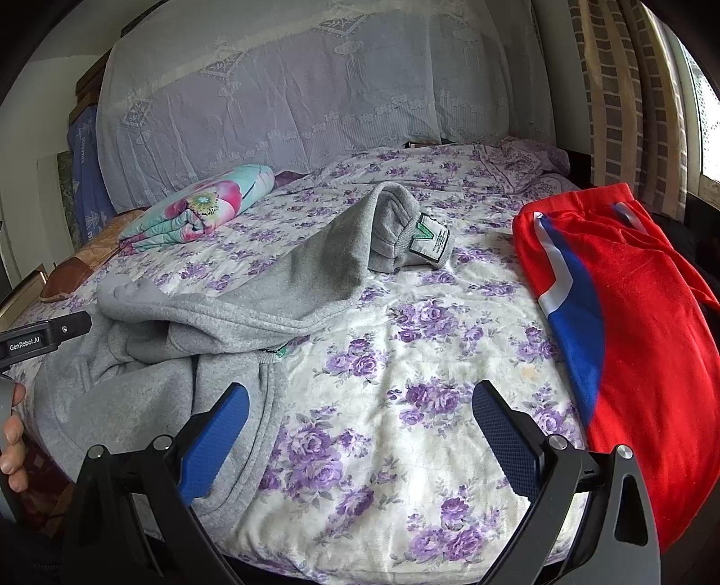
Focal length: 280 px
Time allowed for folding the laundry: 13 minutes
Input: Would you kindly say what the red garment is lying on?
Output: The bed
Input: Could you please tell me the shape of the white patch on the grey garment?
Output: Roughly rectangular
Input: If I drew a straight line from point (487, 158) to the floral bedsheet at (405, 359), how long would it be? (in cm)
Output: They're about 76.7 cm apart.
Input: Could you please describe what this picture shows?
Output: A gripper with two blue-padded jaws faces a bed with a purple floral sheet, on which lie a grey garment, a red garment with blue and white panels, and a folded colourful blanket.
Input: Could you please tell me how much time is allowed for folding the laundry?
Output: The time allowed for folding the laundry is 13 minutes.
